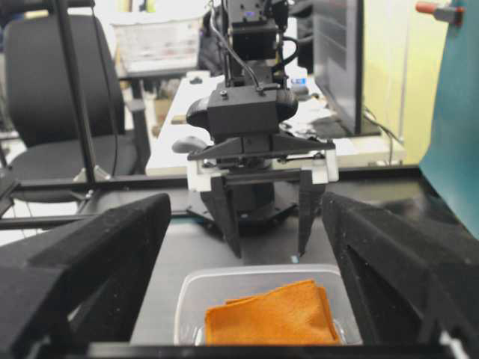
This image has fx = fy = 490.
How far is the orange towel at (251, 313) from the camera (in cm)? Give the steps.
Real span: about 12.8 cm
Opposite edges: (205, 315), (330, 312)
Apparent span = sqrt((330 - 205)^2 + (315 - 312)^2) = 125 px
Distance = focal length * real span / apparent span = 490 * 12.8 / 125 = 50.2 cm
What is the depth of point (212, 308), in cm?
51.5
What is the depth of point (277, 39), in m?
0.499
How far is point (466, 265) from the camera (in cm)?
8.5
